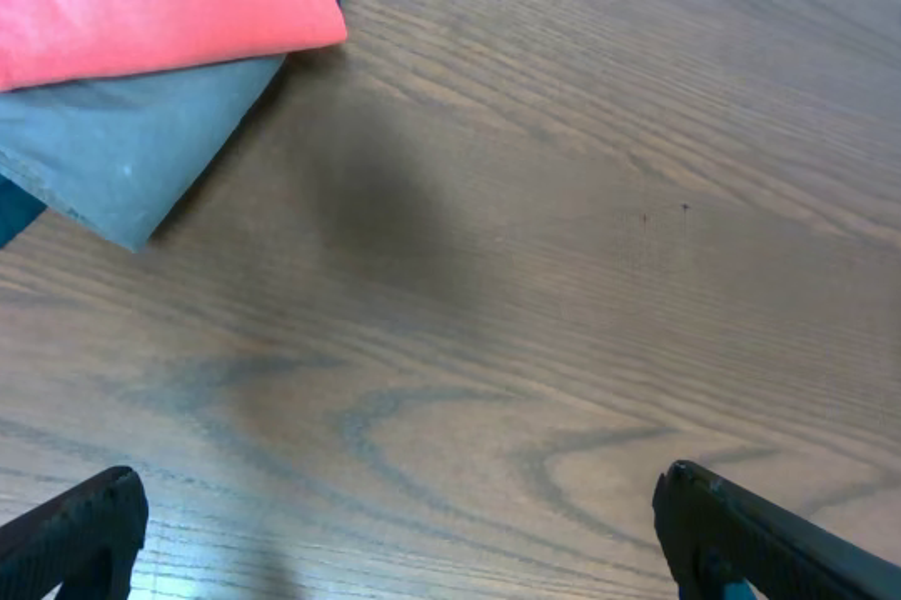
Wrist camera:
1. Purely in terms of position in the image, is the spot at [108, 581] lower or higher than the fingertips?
Lower
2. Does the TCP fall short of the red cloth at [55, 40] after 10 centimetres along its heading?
Yes
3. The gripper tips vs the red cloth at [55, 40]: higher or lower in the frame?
Lower
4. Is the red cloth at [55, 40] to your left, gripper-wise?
Yes
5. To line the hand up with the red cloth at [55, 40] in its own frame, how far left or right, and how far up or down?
13.6 centimetres left, then 7.2 centimetres up
